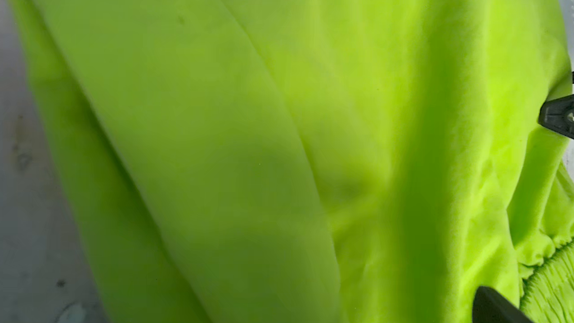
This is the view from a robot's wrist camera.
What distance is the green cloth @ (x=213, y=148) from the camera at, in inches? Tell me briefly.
3.3in from the camera.
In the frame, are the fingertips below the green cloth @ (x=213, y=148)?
Yes.
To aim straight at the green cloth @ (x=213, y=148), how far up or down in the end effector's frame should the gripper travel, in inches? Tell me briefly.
About 1.8in up.
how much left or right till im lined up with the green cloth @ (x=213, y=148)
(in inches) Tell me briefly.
Roughly 1.2in left for the green cloth @ (x=213, y=148).
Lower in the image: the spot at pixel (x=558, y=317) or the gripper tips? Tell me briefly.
The spot at pixel (x=558, y=317) is lower in the image.
